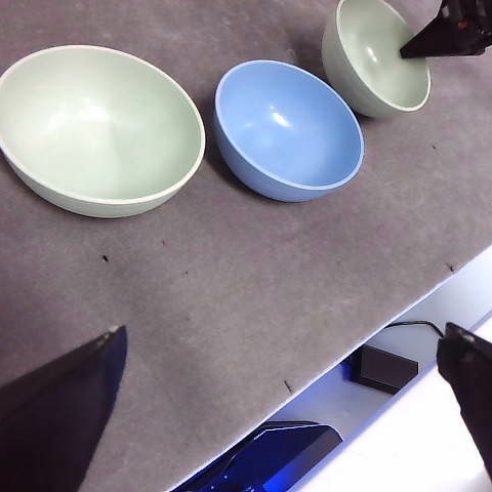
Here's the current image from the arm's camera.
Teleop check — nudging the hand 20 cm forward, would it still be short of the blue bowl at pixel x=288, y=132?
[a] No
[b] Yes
b

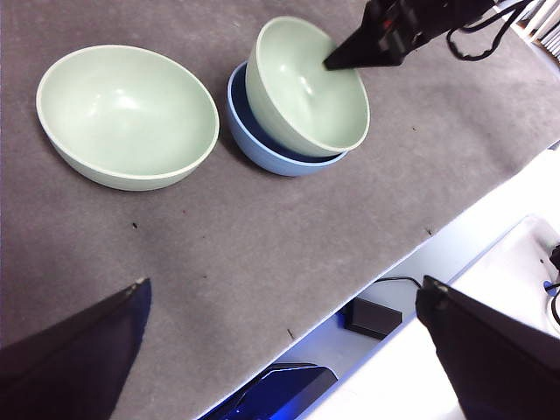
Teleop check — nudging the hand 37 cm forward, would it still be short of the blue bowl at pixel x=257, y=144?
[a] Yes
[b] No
b

